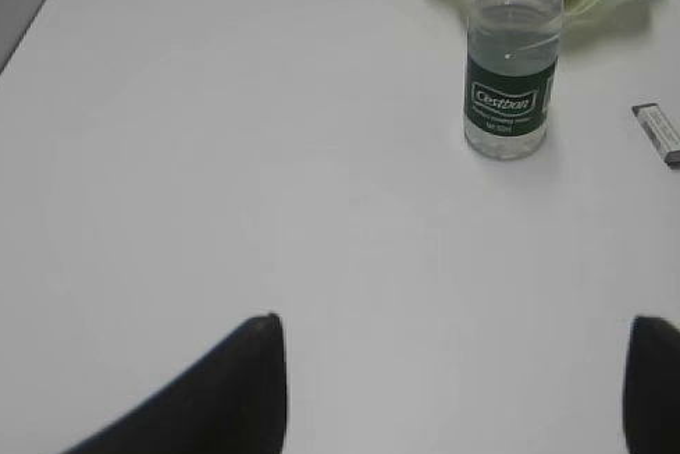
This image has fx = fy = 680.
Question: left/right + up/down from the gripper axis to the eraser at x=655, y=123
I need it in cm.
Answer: 15.1 right, 6.1 down

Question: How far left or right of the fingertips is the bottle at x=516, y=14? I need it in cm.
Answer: 4.1 right

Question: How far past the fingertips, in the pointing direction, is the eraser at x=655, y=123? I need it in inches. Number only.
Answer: 14.8

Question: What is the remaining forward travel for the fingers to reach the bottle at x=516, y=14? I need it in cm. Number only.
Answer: 30.7

